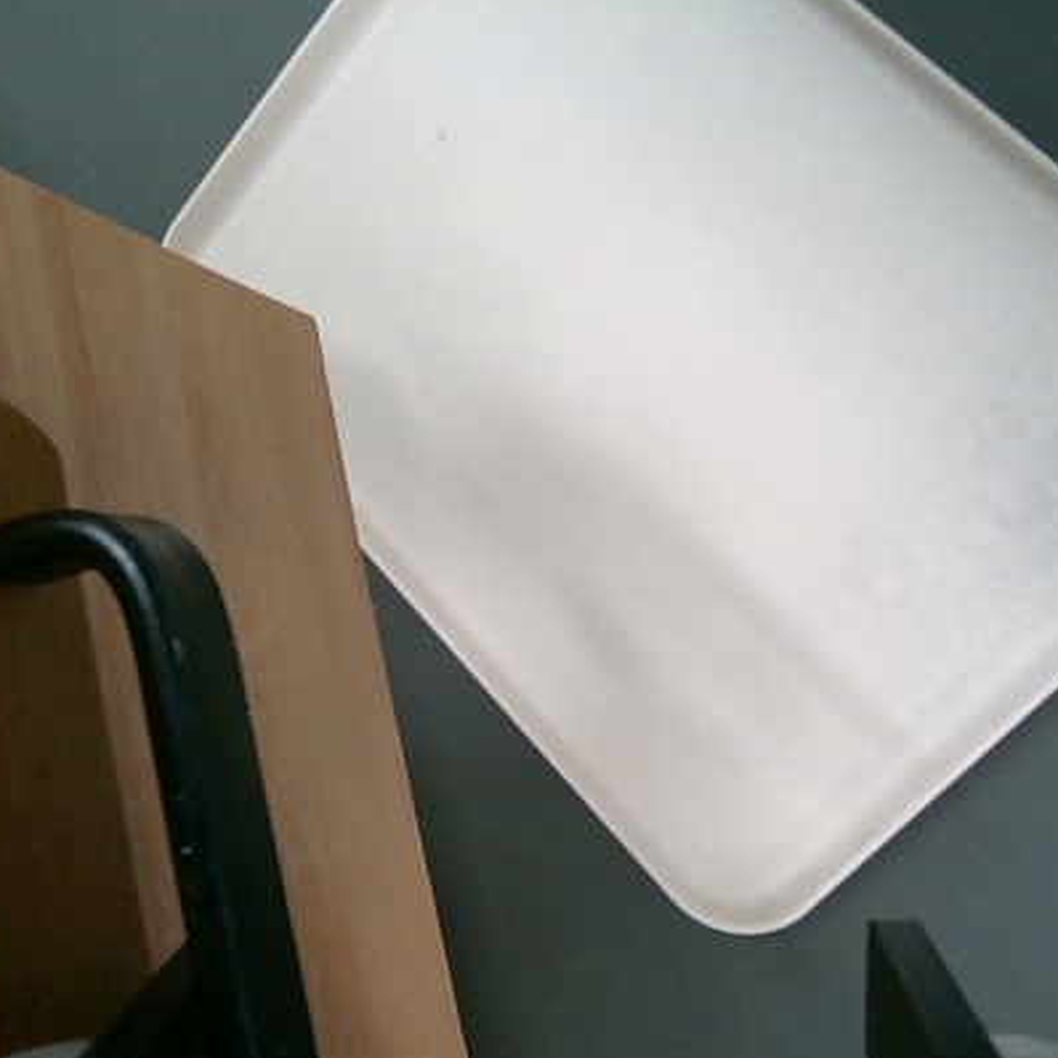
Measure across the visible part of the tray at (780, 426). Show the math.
True size: about 27.2 cm
Edges: (409, 595), (966, 93)
Size in the image = sqrt((966 - 409)^2 + (595 - 93)^2) = 750 px
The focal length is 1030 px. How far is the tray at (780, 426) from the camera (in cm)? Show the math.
Distance = focal length * true size / size in the image = 1030 * 27.2 / 750 = 37.4 cm
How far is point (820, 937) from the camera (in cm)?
36.9
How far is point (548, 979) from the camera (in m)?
0.403
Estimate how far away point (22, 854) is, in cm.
13.7
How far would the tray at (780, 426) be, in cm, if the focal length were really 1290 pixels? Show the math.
Distance = focal length * true size / size in the image = 1290 * 27.2 / 750 = 46.8 cm
